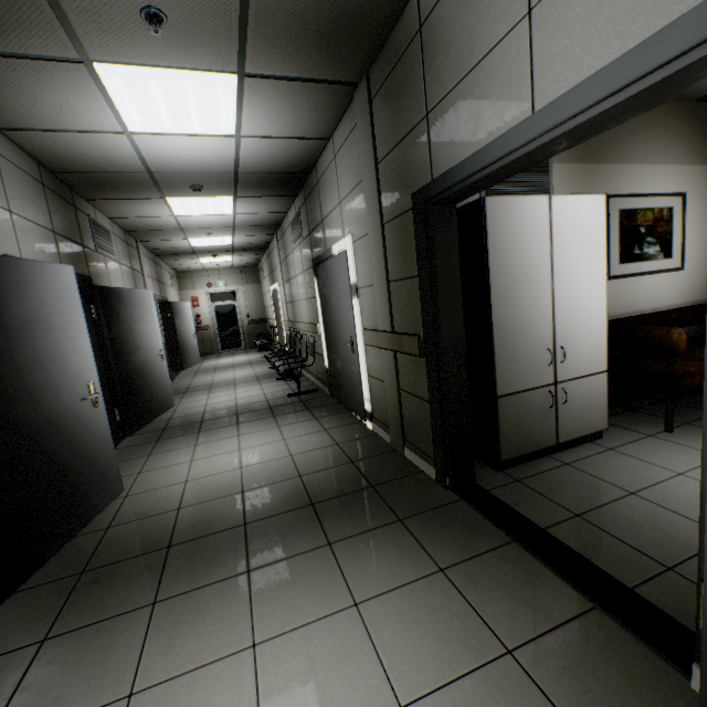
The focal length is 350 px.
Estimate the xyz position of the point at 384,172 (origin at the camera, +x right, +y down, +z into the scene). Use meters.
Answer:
(0.26, -1.47, 2.88)

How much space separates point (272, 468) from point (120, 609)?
1.58 m

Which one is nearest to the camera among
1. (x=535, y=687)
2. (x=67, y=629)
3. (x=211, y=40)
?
(x=535, y=687)

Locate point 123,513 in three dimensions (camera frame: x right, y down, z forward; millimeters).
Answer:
(-1896, 1314, 2910)

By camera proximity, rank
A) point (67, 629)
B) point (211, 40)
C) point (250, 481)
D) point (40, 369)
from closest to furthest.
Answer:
point (67, 629), point (211, 40), point (40, 369), point (250, 481)

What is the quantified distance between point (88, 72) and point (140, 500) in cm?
332

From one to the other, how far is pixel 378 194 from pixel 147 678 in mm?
3308

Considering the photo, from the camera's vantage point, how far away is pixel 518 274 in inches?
105

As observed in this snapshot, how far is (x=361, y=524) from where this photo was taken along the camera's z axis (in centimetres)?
241

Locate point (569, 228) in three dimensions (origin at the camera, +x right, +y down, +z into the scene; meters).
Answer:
(1.71, -0.99, 2.80)

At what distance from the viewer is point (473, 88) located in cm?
183

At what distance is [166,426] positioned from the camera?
515 centimetres

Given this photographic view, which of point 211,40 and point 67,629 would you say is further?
point 211,40

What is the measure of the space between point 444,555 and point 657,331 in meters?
2.74

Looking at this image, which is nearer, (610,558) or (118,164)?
(610,558)

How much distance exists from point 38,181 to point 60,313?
1.98 metres

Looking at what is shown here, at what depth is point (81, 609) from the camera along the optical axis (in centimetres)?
195

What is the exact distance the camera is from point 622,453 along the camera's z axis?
2.93m

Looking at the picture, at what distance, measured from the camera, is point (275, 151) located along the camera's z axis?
4.09 meters

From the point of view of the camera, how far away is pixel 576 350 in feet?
9.70

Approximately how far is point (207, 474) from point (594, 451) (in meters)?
3.53

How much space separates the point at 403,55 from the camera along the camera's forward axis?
2.37m

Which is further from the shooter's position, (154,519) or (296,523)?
(154,519)
